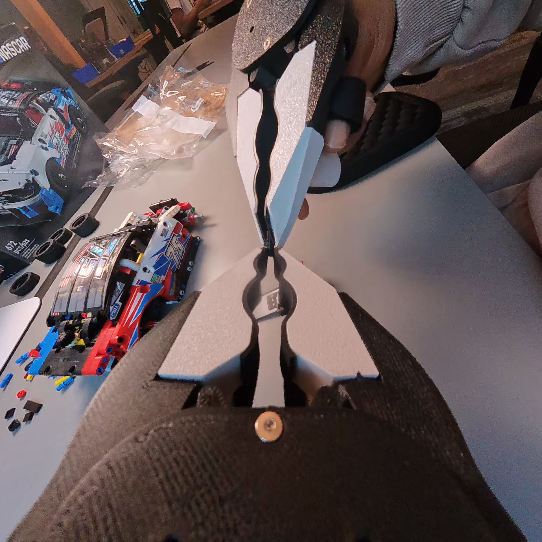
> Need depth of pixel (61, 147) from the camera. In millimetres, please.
494
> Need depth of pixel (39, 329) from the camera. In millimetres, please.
317
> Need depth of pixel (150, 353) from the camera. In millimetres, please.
70
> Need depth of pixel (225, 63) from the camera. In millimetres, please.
683
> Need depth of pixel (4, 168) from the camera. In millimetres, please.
415
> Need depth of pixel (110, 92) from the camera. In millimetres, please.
768
